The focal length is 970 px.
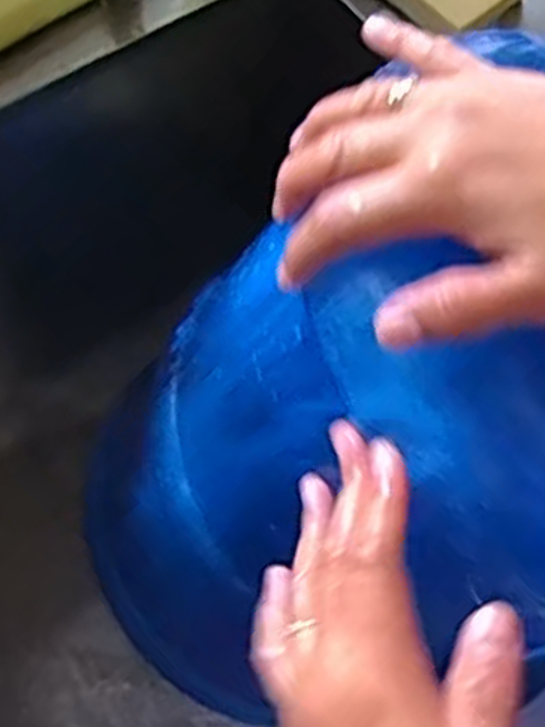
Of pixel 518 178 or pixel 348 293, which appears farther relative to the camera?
pixel 348 293

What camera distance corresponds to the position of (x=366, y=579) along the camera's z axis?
0.30 m

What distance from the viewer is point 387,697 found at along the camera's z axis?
29.0 centimetres

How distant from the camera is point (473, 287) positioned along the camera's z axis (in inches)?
11.58

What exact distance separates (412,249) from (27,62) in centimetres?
36.7

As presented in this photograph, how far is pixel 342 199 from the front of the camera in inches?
12.53

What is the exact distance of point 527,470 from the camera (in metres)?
0.33

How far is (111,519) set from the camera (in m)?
0.56

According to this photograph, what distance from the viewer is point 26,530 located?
0.80 metres

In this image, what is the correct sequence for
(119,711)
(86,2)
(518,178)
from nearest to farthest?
(518,178) → (86,2) → (119,711)

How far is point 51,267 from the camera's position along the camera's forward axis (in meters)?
0.79

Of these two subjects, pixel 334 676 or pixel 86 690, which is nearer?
pixel 334 676

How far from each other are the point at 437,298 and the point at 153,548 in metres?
0.28

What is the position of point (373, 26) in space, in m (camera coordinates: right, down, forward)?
(0.039, -0.131, 0.366)

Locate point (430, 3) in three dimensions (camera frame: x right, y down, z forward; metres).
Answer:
(0.096, -0.220, 0.575)

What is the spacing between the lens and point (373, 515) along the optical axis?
316 mm

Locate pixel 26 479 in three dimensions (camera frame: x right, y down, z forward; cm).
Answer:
(-20.2, 9.4, 81.1)

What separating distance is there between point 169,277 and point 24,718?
0.35 m

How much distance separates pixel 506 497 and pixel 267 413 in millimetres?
111

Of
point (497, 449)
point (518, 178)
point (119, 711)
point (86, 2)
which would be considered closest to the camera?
point (518, 178)

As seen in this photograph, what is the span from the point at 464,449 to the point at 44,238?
536 millimetres

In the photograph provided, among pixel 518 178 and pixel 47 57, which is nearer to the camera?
pixel 518 178

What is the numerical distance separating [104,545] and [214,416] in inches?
6.60
